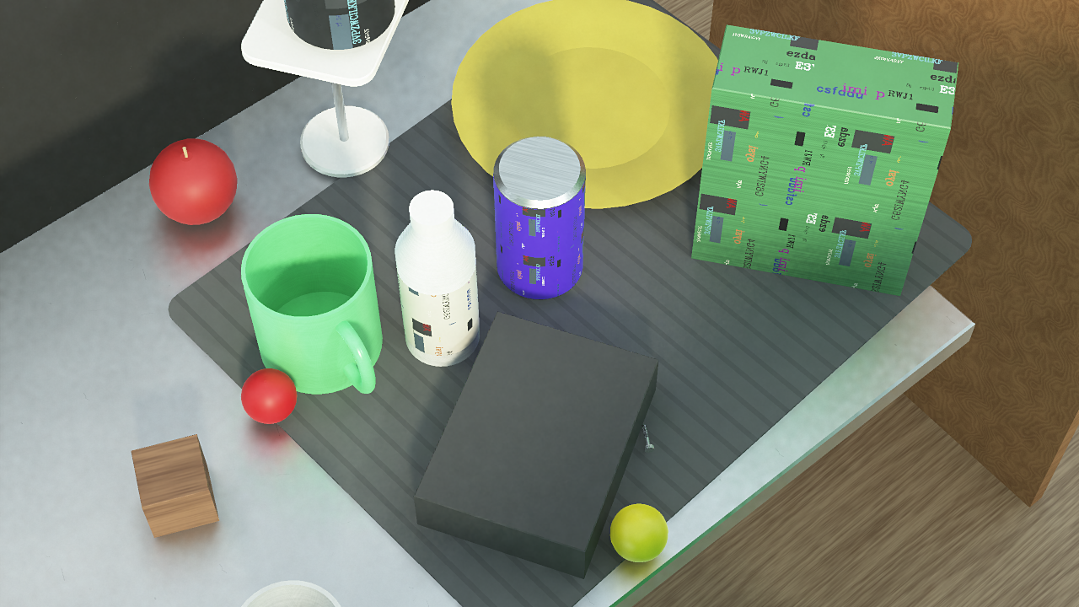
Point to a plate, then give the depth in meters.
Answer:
[592,94], 1.425 meters

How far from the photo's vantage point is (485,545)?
119.6cm

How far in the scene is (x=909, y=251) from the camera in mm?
1269

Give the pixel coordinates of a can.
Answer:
(539, 217)

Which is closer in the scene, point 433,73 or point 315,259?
point 315,259

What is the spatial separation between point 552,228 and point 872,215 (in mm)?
230

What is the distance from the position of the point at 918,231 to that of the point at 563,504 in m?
0.328

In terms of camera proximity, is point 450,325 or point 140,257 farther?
point 140,257

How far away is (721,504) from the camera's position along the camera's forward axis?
4.001ft

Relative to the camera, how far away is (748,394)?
1268 millimetres

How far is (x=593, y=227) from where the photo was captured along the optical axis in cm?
135.4

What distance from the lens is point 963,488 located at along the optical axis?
1.907 m

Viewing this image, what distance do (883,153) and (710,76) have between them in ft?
0.881

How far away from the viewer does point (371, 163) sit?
54.35 inches

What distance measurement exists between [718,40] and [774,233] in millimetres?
636

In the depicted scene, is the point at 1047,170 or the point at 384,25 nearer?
the point at 384,25

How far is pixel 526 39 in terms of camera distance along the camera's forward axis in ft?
4.759

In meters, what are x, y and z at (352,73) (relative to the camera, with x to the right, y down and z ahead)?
(-0.134, -0.165, 1.246)

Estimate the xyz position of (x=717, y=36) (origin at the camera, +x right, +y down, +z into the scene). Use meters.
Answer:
(0.193, -0.289, 1.875)
